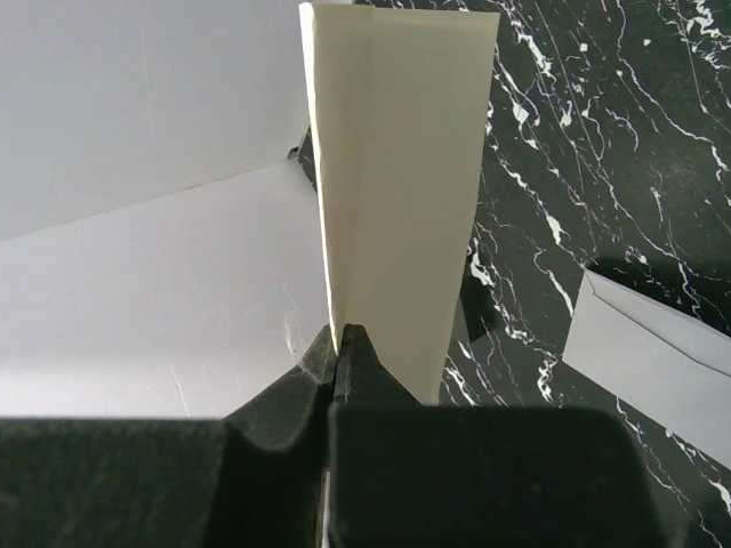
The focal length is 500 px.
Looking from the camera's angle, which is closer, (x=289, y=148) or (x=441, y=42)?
(x=441, y=42)

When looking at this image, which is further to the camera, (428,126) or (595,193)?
(595,193)

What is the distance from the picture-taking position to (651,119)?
0.357 m

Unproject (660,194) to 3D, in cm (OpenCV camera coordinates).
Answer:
(22.2, -6.0, 37.0)

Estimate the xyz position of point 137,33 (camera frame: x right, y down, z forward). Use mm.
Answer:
(-243, -256, 526)

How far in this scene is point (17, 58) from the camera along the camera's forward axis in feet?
1.598

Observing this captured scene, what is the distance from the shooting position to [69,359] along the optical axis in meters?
0.673

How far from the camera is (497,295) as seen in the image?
0.560 meters

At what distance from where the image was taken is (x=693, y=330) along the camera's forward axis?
0.384 metres

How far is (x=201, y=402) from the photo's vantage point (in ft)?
2.316

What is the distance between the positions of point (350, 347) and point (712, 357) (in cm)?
37.9

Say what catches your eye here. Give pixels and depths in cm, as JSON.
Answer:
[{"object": "folded letter", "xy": [403, 171], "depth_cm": 13.5}]

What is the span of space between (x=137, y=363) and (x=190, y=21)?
45.3cm

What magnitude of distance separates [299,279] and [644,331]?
541mm

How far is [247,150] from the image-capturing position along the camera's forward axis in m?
0.822

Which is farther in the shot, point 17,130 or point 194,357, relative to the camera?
point 194,357

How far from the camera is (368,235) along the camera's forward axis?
141mm

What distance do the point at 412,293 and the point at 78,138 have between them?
0.620m
